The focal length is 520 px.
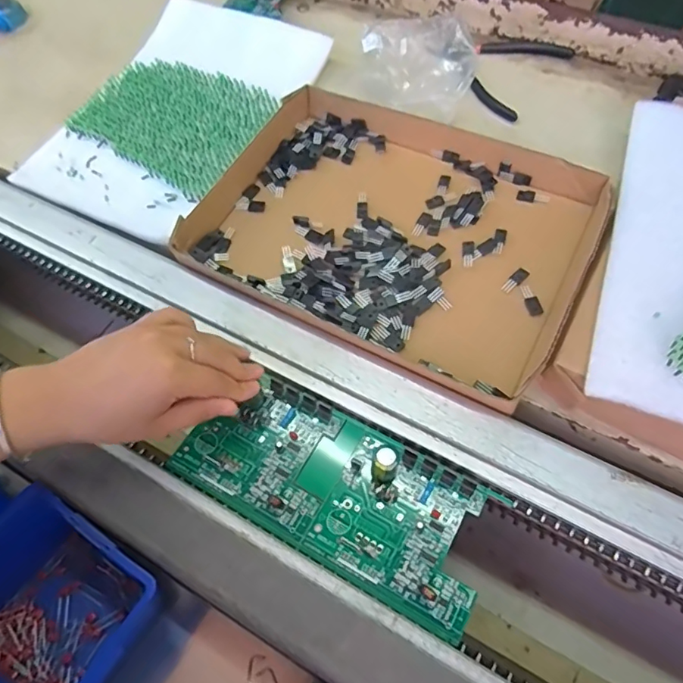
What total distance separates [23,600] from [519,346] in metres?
0.403

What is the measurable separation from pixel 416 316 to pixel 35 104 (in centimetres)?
54.4

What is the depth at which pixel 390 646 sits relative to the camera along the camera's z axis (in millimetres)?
293

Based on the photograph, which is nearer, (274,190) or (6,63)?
(274,190)

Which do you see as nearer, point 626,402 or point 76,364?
point 76,364

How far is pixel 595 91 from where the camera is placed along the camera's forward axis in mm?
536

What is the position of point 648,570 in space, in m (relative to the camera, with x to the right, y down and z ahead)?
(0.191, 0.143, 0.322)

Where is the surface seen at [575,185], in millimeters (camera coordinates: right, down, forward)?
(204, -136, 451)

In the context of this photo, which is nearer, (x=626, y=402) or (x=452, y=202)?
(x=626, y=402)

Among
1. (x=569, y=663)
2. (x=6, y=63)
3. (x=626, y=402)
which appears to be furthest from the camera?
(x=6, y=63)

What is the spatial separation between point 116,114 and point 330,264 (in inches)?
12.28

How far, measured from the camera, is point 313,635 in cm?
29.7

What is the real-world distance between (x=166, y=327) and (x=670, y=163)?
0.419 m

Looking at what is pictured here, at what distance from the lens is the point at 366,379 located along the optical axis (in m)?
0.381

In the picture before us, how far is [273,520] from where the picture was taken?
34.2 centimetres

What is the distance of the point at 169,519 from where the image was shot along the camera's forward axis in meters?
0.339

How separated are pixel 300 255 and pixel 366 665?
0.309 metres

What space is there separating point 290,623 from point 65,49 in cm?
71.9

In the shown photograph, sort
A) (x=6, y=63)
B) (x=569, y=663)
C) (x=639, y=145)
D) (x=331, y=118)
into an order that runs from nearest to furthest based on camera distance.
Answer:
(x=569, y=663), (x=639, y=145), (x=331, y=118), (x=6, y=63)

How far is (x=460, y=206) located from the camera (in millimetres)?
463

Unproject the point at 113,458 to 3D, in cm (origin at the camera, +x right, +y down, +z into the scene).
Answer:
(-15.6, 8.0, 35.5)

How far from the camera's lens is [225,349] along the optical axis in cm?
36.1

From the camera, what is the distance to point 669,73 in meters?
0.524
